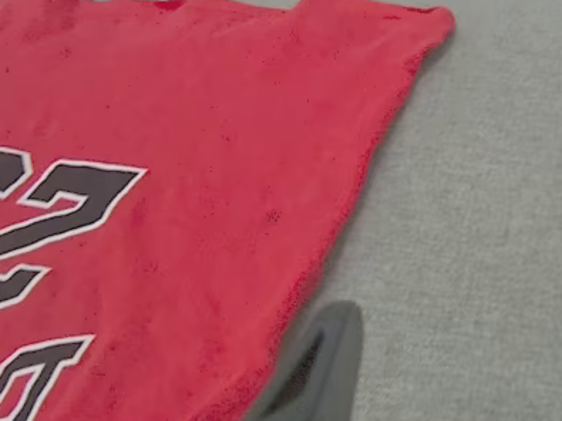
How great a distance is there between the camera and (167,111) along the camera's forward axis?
356 mm

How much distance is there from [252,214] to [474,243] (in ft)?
0.293

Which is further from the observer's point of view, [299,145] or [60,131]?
[60,131]

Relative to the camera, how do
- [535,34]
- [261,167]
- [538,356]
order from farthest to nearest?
[535,34]
[261,167]
[538,356]

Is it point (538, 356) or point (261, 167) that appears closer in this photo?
point (538, 356)

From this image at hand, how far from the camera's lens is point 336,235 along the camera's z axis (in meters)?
0.270

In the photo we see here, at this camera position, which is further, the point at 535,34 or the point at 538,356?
the point at 535,34

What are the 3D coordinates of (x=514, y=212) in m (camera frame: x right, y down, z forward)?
(0.088, 0.000, 0.260)

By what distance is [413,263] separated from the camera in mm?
253

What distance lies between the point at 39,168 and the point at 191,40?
11.3 centimetres

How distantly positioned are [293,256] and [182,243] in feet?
0.150

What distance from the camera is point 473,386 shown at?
21.2cm

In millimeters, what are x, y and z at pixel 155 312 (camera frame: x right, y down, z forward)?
(-43, 37, 266)

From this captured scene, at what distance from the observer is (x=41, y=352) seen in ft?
0.869

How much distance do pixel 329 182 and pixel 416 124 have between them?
5.3 cm

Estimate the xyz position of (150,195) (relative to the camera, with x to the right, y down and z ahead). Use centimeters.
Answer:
(-5.1, -0.5, 31.3)

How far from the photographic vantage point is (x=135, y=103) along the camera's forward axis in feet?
1.210

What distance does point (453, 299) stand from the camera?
0.237 metres

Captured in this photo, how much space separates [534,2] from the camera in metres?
0.384

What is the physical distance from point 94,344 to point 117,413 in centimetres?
3.0

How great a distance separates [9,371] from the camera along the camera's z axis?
262 millimetres

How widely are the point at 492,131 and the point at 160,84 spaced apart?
169 millimetres

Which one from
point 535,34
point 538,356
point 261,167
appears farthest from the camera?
point 535,34
